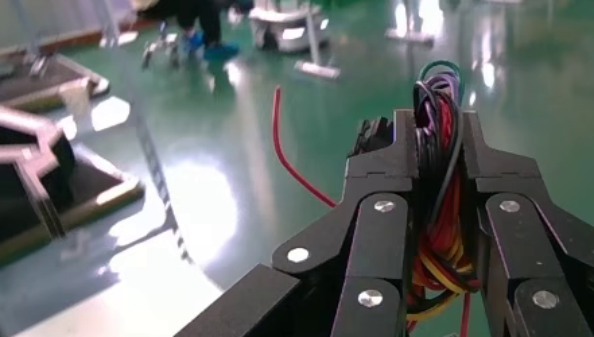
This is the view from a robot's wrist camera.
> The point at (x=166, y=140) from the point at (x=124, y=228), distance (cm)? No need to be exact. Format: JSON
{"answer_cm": 177}
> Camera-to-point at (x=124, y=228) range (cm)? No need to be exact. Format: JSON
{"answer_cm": 189}
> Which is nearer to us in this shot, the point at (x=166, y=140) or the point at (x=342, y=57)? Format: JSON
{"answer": "point at (x=166, y=140)"}
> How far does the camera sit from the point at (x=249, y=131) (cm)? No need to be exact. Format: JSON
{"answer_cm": 351}
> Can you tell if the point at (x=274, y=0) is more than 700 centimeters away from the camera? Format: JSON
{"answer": false}
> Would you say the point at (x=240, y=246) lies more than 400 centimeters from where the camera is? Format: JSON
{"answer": false}
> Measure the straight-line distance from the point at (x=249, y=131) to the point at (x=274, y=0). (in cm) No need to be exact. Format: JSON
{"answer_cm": 171}
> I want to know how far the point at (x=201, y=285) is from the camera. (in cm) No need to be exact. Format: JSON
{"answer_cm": 108}
